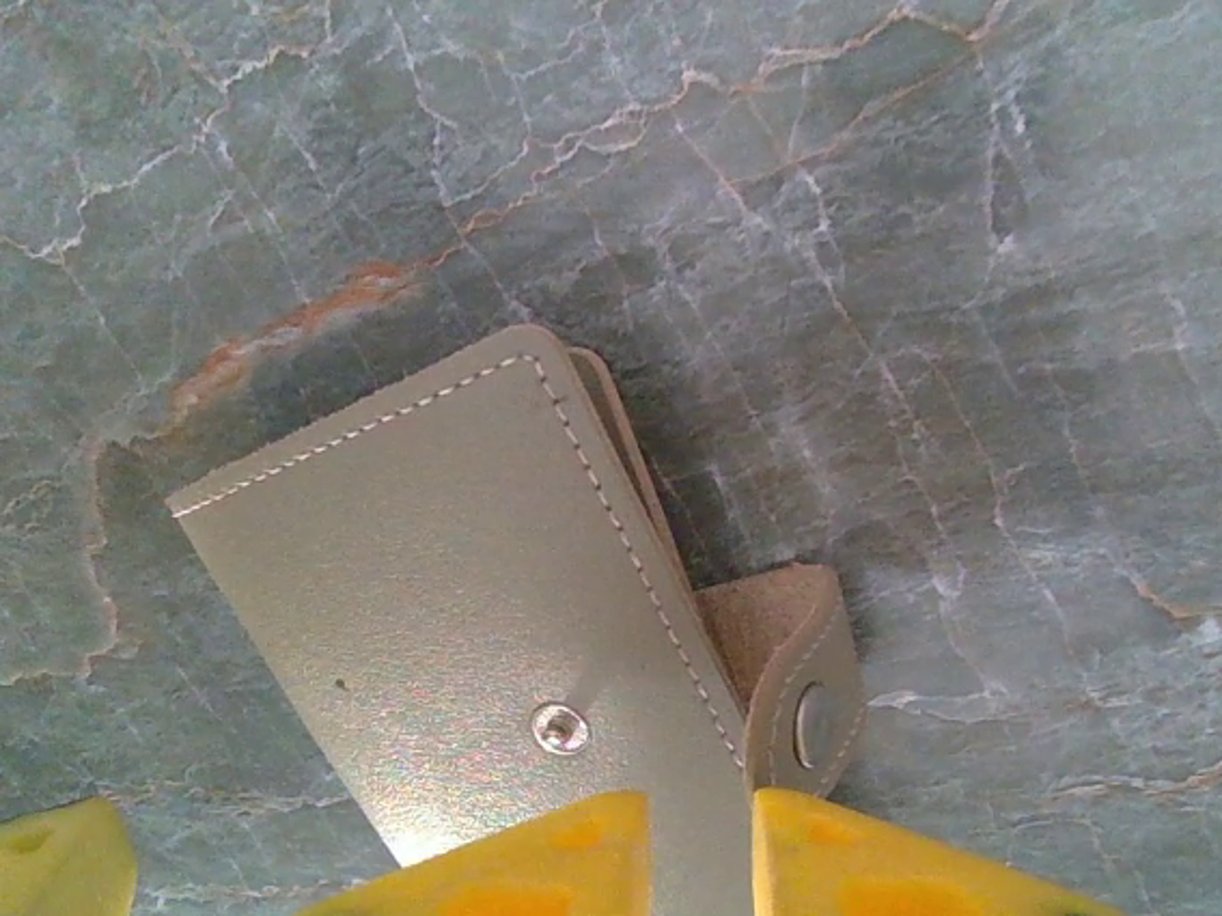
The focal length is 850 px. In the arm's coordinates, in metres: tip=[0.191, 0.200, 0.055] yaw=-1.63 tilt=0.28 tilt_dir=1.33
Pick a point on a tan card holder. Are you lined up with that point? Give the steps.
Tan card holder: pixel (447, 561)
Going straight down, the gripper lands at: (736, 736)
Gap right in the picture ≈ -0.041 m
Gap up in the picture ≈ 0.018 m
Picture right, in the arm's axes = (cos(yaw), sin(yaw)) = (cos(-1.63), sin(-1.63)) = (-0.059, -0.998)
Picture up, in the arm's axes = (-sin(yaw), cos(yaw)) = (0.998, -0.059)
Move = gap right × picture right + gap up × picture up = -0.041 × (-0.059, -0.998) + 0.018 × (0.998, -0.059) = (0.020, 0.040) m
Target = tip + move = (0.191, 0.200) + (0.020, 0.040) = (0.211, 0.240) m
Length of the move = √(0.020² + 0.040²) = 0.045 m
Lined up (within 0.02 m)? 0.045 ≥ 0.02, so no
